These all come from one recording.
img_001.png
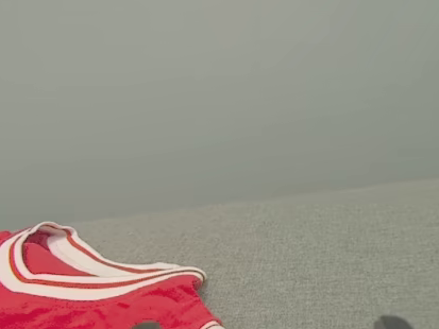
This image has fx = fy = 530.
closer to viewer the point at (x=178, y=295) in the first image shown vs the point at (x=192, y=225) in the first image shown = the point at (x=178, y=295) in the first image shown
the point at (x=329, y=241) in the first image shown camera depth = 295 mm
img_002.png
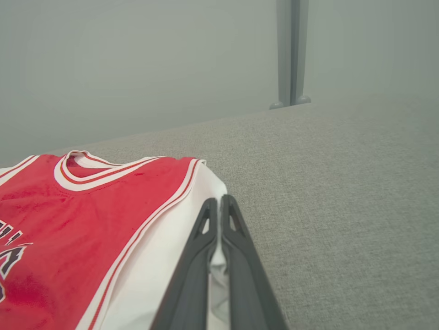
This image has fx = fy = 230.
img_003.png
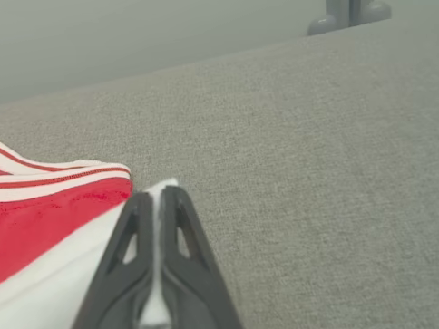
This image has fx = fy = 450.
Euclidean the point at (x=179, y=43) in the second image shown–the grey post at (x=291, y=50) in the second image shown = 253 mm
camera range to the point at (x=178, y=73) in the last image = 343 mm
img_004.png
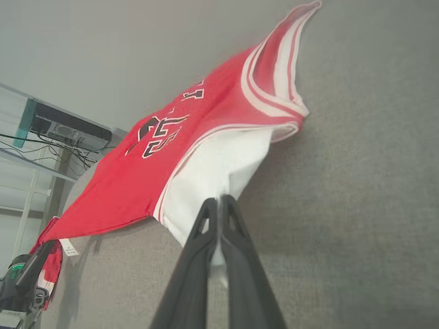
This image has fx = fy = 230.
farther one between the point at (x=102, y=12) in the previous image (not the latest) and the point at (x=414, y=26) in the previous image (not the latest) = the point at (x=102, y=12) in the previous image (not the latest)
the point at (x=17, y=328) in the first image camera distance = 268 mm
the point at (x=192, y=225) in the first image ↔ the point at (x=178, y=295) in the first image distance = 98 mm
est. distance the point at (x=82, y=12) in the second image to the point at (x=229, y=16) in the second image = 299 mm
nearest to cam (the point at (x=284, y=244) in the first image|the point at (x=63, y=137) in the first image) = the point at (x=284, y=244) in the first image
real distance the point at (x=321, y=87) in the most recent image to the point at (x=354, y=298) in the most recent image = 155 mm
